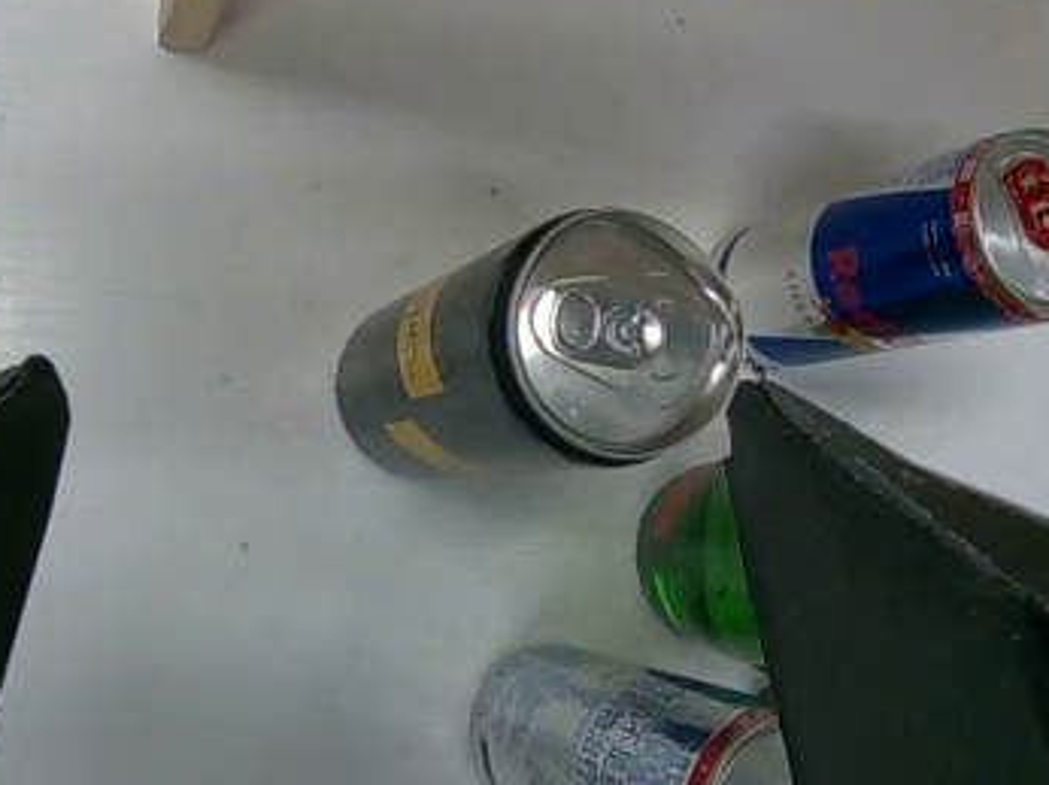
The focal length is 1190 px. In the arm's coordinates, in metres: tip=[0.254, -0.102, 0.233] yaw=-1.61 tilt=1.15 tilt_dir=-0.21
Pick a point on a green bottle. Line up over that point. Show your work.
Green bottle: at (689, 531)
Spot straight below the gripper: (157, 479)
Error right in the picture ≈ 0.160 m
Error up in the picture ≈ -0.013 m
Picture right, in the arm's axes = (cos(yaw), sin(yaw)) = (cos(-1.61), sin(-1.61)) = (-0.039, -0.999)
Picture up, in the arm's axes = (-sin(yaw), cos(yaw)) = (0.999, -0.039)
Move = error right · picture right + error up · picture up = 0.160 · (-0.039, -0.999) + (-0.013) · (0.999, -0.039) = (-0.019, -0.159) m
Goal = tip + move = (0.254, -0.102) + (-0.019, -0.159) = (0.235, -0.261) m
Length of the move = √((-0.019)² + (-0.159)²) = 0.160 m
Lined up already (within 0.02 m)? 0.160 ≥ 0.02, so no
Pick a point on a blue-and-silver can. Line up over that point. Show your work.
Blue-and-silver can: at (998, 234)
Spot straight below the gripper: (157, 479)
Error right in the picture ≈ 0.195 m
Error up in the picture ≈ 0.064 m
Picture right, in the arm's axes = (cos(yaw), sin(yaw)) = (cos(-1.61), sin(-1.61)) = (-0.039, -0.999)
Picture up, in the arm's axes = (-sin(yaw), cos(yaw)) = (0.999, -0.039)
Move = error right · picture right + error up · picture up = 0.195 · (-0.039, -0.999) + 0.064 · (0.999, -0.039) = (0.056, -0.197) m
Goal = tip + move = (0.254, -0.102) + (0.056, -0.197) = (0.310, -0.299) m
Length of the move = √(0.056² + (-0.197)²) = 0.205 m
Lined up already (within 0.02 m)? 0.205 ≥ 0.02, so no
